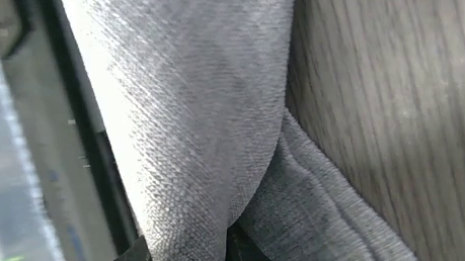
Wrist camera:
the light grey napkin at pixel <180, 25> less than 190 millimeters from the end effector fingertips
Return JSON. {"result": true}
